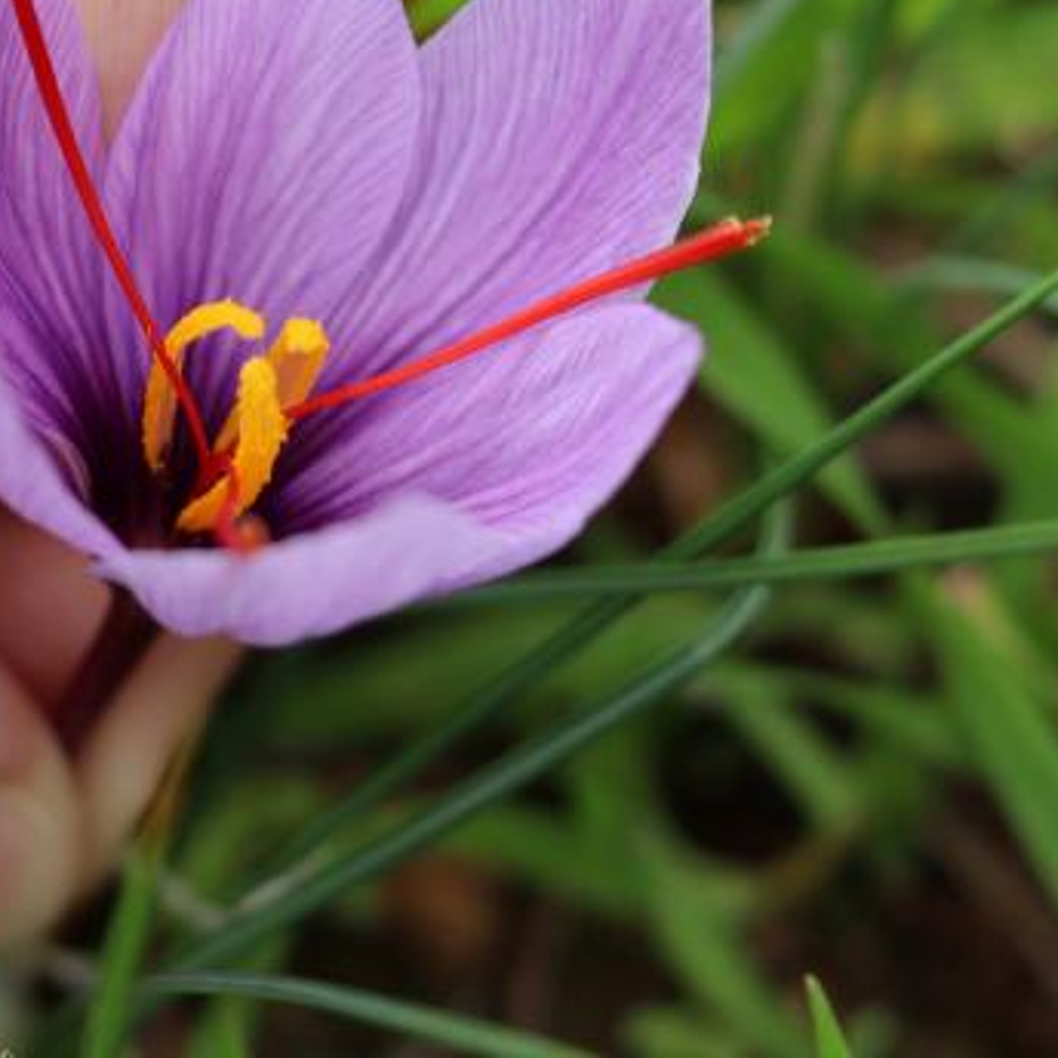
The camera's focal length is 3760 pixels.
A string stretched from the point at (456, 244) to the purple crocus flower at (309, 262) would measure 0.8 cm.
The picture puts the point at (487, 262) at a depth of 19.0 cm.
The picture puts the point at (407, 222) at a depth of 19.3 cm.
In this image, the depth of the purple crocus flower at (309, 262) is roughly 19.4 cm.
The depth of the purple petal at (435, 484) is 18.6 cm.
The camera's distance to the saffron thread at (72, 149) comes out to 17.8 cm.
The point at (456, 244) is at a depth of 19.1 cm.
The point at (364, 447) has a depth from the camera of 19.2 cm.
